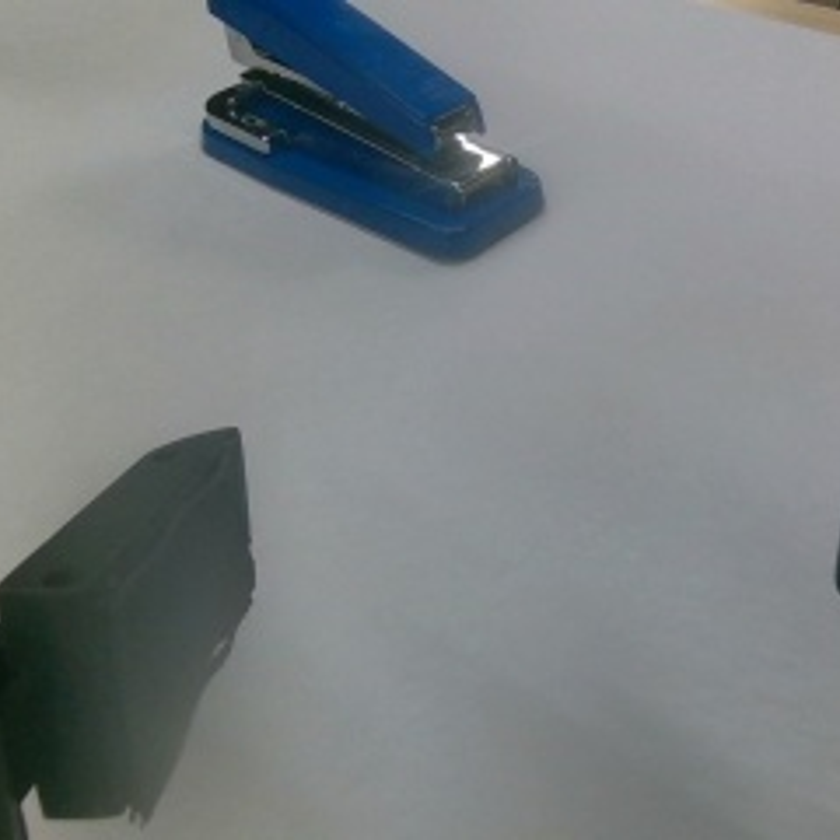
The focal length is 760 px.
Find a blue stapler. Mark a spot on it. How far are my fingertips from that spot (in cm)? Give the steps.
Where the fingertips would meet: pixel (535, 463), depth ≈ 11.2 cm
Blue stapler: pixel (344, 120), depth ≈ 24.8 cm
Ahead = object depth - fingertip depth = 24.8 - 11.2 = 13.6 cm
Right of the fingertips ≈ -5.1 cm
Down from the fingertips ≈ -10.4 cm
Distance = sqrt(ahead^2 + right^2 + down^2) = sqrt(13.6^2 + (-5.1)^2 + (-10.4)^2) = 17.9 cm
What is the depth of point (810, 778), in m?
0.126
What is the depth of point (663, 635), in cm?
14.5
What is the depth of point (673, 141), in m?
0.282
